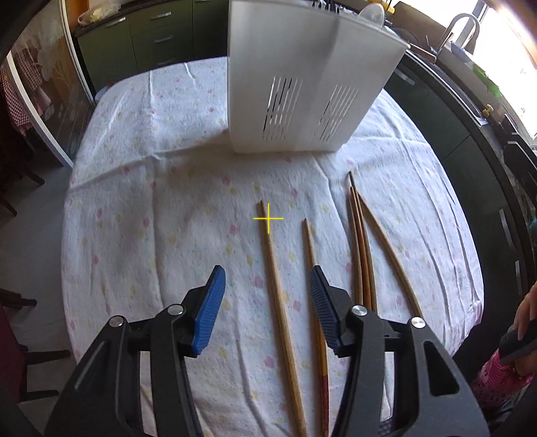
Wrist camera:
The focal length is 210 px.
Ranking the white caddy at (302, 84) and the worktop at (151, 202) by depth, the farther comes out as the worktop.
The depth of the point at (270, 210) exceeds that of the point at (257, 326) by 39 mm.
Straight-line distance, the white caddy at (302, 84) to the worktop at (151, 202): 168 mm.
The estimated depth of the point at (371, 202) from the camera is 212 mm.
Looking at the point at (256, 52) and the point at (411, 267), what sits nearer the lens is the point at (256, 52).
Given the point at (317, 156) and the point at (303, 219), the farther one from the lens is the point at (317, 156).
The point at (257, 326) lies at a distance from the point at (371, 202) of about 174 mm.
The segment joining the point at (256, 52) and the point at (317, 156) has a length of 142 mm.
